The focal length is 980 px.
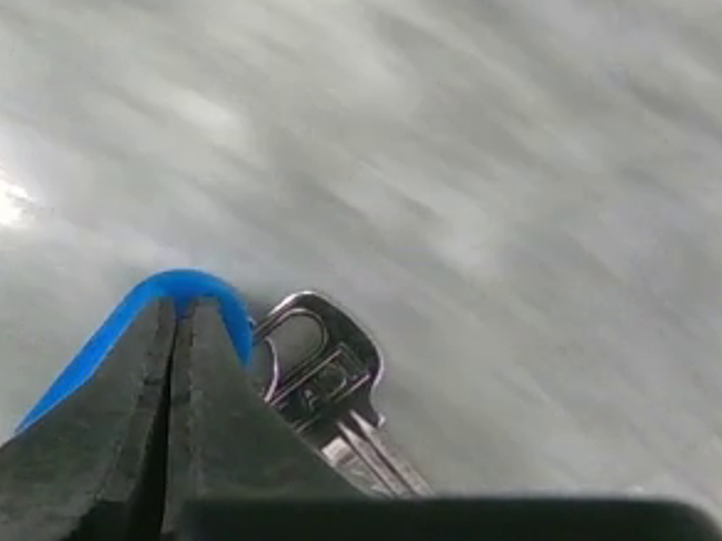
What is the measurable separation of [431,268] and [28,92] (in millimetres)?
69

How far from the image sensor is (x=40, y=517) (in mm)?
70

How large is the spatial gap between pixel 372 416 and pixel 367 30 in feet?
0.199

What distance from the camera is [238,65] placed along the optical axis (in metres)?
0.147

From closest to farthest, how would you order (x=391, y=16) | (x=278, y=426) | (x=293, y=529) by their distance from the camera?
(x=293, y=529), (x=278, y=426), (x=391, y=16)

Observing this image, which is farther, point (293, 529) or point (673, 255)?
point (673, 255)

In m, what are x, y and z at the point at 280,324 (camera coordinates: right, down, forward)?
(-0.013, 0.008, 0.155)

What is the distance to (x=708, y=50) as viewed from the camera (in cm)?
15.7

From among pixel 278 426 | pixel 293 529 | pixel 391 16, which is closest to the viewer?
pixel 293 529

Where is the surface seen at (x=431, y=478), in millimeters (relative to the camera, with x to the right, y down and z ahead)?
(11, 33, 163)

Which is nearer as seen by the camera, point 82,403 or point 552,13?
point 82,403

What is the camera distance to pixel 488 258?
15.8cm

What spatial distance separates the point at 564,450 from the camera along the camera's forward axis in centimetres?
16.5

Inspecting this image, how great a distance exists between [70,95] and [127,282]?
0.101ft

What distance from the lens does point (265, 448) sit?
90mm

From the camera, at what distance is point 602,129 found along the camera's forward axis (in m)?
0.157

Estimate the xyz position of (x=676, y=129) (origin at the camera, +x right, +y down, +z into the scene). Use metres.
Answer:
(0.048, -0.022, 0.158)

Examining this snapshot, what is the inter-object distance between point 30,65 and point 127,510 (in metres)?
0.090

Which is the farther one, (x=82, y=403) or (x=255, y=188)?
(x=255, y=188)

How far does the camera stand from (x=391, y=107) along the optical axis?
0.497ft

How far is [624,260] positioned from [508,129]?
0.092 ft

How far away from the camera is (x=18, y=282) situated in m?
0.148

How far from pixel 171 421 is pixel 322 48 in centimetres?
7.2
